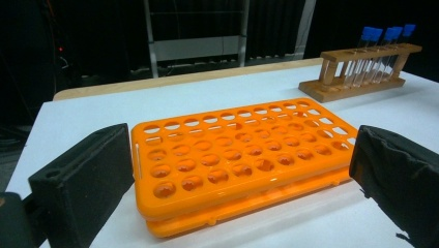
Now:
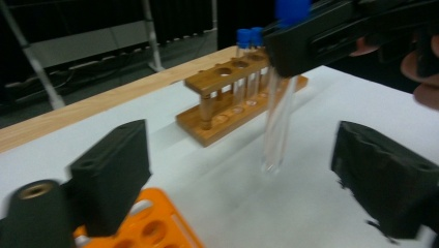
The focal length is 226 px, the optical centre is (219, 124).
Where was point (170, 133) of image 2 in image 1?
[294, 92]
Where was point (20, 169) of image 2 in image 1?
[204, 91]
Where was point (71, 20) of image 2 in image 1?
[183, 28]
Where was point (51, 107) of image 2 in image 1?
hidden
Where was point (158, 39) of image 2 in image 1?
[246, 54]
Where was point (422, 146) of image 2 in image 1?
out of view
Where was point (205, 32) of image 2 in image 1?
[286, 55]
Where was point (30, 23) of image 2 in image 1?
[155, 27]
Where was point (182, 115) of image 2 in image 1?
[305, 82]
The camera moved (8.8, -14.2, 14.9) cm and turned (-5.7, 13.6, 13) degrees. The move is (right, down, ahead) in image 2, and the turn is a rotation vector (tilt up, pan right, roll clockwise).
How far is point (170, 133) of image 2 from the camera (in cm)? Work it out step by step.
Same point in image 1: (294, 92)
Lens distortion: small
With the camera's turn undone = (294, 92) rotated by (5.7, -13.6, -13) degrees = (228, 61)
Disparity in y = 61 - 133 = -72 px
Pixels from centre = 61 - 124 = -63 px
Depth = (focal length × move down - pixels from centre × move ahead) / disparity = (226 × (-14.2) - (-63) × 14.9) / (-72) = (-3209.2 - (-938.7)) / (-72) = -2270.5 / (-72) = 31.5 cm
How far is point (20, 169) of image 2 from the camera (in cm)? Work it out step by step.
Same point in image 1: (204, 91)
Lens distortion: small
With the camera's turn undone = (204, 91) rotated by (5.7, -13.6, -13) degrees = (137, 76)
Disparity in x = 137 - 20 = 117 px
Pixels from centre = 137 - 219 = -82 px
Depth = (focal length × move right - pixels from centre × move ahead) / disparity = (226 × 8.8 - (-82) × 14.9) / 117 = (1988.8 - (-1221.8)) / 117 = 3210.6 / 117 = 27.4 cm
